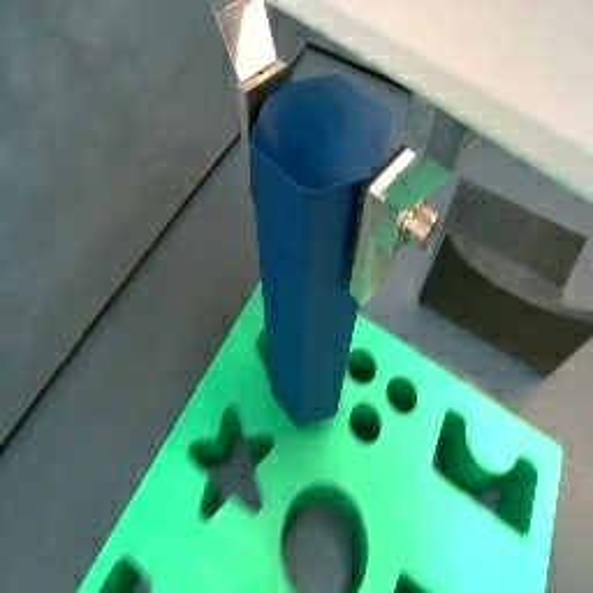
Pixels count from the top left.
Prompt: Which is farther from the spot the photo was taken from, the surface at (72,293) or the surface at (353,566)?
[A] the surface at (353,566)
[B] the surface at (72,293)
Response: [B]

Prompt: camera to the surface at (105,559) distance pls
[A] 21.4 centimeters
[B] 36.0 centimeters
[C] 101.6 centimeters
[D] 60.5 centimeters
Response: [A]

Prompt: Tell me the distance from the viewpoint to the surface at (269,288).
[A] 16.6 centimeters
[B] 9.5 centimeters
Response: [A]

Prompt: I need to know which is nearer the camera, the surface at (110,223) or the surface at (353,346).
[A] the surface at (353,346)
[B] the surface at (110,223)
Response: [A]

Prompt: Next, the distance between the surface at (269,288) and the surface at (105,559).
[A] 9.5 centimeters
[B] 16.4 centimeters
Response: [B]

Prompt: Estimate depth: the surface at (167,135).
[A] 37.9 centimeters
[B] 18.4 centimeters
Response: [A]

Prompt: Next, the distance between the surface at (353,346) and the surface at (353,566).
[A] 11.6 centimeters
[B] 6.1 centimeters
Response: [A]

